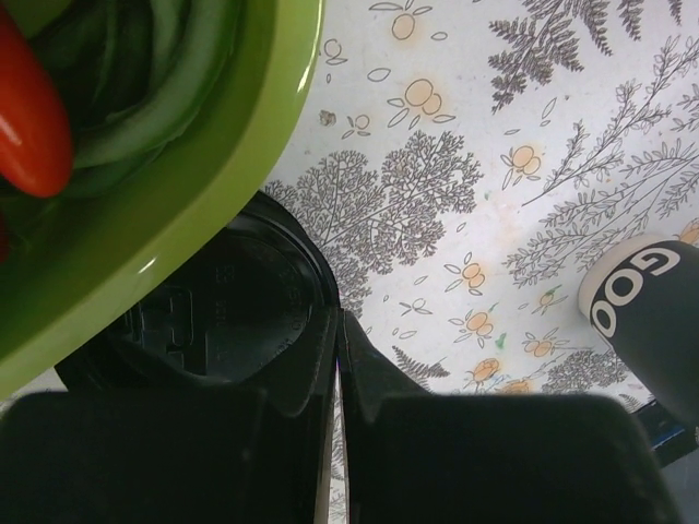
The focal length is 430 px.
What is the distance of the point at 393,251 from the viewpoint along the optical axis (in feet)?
0.662

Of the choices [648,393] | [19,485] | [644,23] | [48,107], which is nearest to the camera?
[19,485]

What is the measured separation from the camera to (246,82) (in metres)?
0.083

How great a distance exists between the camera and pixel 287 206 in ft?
0.583

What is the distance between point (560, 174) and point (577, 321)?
10.7 cm

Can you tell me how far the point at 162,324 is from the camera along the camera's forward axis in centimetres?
15.6

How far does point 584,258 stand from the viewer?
0.765ft

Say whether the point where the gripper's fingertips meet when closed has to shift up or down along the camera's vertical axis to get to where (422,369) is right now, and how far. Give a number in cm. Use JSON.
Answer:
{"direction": "down", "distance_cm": 4.3}

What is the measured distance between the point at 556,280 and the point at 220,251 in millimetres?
185

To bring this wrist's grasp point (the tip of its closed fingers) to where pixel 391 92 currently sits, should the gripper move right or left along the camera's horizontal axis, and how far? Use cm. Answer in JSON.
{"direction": "right", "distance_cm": 2.1}

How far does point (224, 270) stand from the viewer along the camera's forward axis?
5.94 inches

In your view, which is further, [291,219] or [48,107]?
[291,219]

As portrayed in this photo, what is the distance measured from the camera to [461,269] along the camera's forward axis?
217mm

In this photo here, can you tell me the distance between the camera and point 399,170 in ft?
0.591

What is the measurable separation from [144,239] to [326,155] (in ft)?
0.311

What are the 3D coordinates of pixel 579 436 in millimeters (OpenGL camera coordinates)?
(17, -12, -31)

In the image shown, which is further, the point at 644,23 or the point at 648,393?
the point at 648,393

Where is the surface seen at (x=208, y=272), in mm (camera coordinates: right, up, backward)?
(-47, -2, -151)

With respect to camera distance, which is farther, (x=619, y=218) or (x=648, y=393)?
(x=648, y=393)

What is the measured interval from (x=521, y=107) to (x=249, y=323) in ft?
0.462

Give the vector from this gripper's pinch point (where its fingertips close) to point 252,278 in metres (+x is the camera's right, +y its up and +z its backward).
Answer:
(-0.030, 0.013, -0.002)

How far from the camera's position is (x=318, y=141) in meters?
0.166

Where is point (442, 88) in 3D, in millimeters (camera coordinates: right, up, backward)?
(40, 69, -166)

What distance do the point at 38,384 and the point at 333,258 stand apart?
0.488 ft

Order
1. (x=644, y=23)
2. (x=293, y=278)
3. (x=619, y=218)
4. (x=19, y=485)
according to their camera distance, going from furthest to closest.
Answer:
1. (x=619, y=218)
2. (x=644, y=23)
3. (x=293, y=278)
4. (x=19, y=485)

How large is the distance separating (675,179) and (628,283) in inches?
2.35

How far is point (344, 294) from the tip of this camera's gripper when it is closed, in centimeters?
6.0
